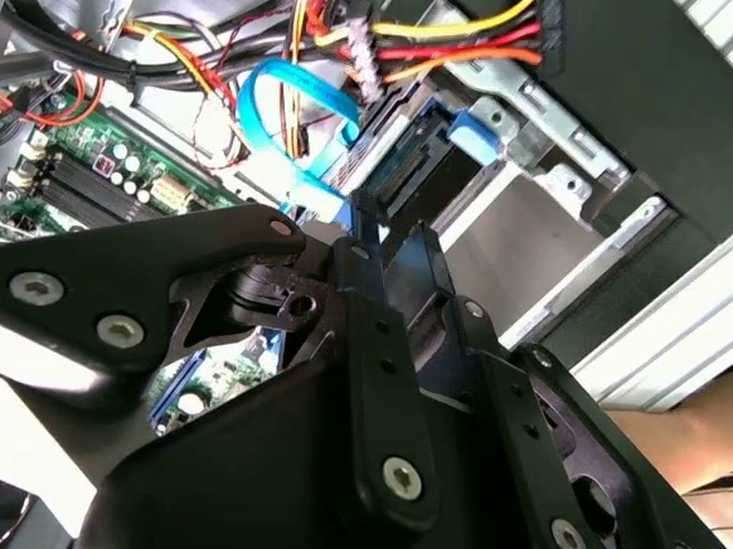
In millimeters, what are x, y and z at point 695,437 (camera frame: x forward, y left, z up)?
(411, -269, -134)

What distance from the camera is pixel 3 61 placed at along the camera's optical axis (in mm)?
224

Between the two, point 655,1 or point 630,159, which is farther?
point 630,159

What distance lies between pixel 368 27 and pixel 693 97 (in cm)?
9.6

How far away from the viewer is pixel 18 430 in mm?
66

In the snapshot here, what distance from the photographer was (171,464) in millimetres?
61

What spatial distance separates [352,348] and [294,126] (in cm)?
18.1

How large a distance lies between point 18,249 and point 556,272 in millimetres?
169

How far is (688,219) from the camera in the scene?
161 mm

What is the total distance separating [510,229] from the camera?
271 mm

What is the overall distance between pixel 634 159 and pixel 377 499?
0.14m

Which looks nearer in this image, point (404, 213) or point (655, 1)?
point (655, 1)

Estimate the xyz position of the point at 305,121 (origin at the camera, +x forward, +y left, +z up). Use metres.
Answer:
(0.299, 0.037, 0.092)

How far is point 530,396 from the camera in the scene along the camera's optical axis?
96 mm

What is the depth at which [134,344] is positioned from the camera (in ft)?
0.22

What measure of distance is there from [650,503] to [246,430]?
7.1 cm

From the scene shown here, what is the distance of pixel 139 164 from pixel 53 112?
0.06 meters

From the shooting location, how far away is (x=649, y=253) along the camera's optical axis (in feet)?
0.55

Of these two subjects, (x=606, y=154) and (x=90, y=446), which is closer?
(x=90, y=446)

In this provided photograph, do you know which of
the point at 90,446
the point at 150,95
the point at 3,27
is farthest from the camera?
the point at 150,95

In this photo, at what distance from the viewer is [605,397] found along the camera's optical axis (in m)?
0.43

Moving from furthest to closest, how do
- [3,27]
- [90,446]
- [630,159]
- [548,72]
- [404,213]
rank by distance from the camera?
[3,27] > [404,213] > [630,159] > [548,72] > [90,446]

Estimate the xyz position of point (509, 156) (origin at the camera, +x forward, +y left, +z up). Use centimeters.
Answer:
(16.9, -4.8, 4.0)
